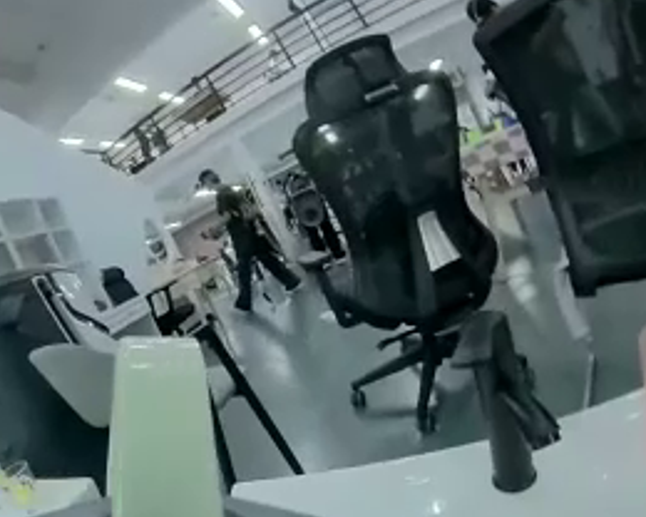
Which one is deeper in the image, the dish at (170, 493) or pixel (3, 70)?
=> Pixel (3, 70)
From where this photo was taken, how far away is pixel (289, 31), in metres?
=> About 5.733 metres
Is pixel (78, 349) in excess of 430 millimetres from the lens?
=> Yes
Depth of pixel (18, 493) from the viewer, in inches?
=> About 19.4 inches
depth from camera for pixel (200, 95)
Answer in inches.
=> About 242.1 inches
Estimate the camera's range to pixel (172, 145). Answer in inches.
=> About 237.0 inches
